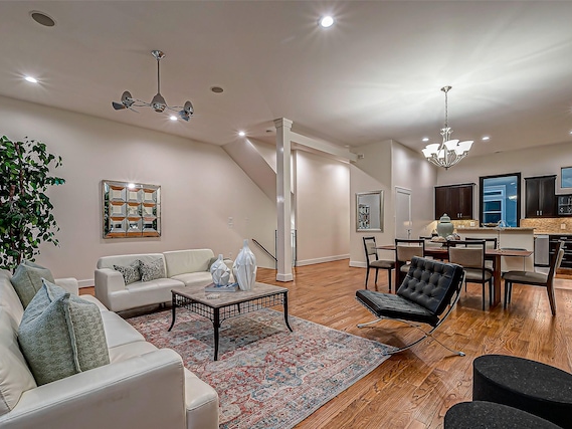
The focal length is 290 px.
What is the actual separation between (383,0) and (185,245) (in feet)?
19.5

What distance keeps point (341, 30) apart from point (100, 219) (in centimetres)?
528

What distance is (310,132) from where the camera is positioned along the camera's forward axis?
647 cm

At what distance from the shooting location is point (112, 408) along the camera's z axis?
3.67 feet

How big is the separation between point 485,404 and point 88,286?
6.14m

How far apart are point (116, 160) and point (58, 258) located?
2066 mm

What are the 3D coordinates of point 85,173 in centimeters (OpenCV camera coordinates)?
(-372, -77, 548)

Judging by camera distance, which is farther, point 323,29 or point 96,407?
point 323,29

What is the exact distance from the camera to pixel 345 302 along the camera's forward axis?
13.8 feet

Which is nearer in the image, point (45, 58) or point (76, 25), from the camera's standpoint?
point (76, 25)

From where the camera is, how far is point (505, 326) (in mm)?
3236

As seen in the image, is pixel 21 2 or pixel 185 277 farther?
pixel 185 277

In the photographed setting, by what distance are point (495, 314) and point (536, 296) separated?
4.92ft

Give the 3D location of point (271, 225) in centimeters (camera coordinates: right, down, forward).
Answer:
(-40, 32, 834)

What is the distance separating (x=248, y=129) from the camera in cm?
631

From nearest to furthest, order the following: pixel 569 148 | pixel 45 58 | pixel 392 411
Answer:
pixel 392 411 < pixel 45 58 < pixel 569 148

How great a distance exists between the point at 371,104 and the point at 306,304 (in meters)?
3.47

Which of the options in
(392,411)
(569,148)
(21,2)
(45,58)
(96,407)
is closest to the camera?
(96,407)

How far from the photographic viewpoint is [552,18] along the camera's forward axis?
2.75m

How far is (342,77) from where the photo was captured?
4013 mm

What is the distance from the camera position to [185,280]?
4.10 m

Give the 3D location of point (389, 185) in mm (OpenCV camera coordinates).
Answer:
(2552, -716, 7087)

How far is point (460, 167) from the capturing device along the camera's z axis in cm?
899
